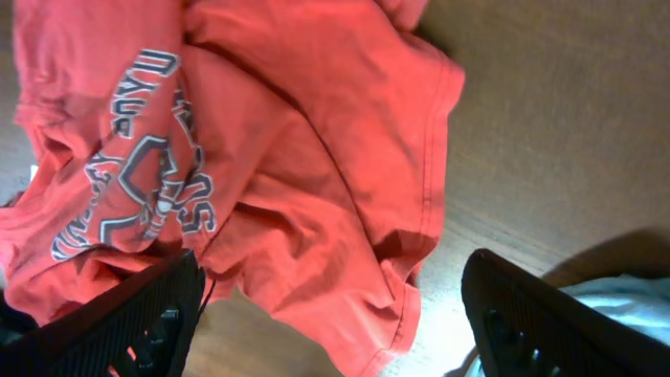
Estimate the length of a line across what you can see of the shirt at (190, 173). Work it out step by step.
Actual size ≈ 42.2 cm
Endpoints: (38, 163), (444, 192)
Apparent size = √((444 − 38)² + (192 − 163)²) = 407 px
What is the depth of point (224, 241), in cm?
34.4
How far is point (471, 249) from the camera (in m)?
0.31
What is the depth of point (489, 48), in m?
0.27
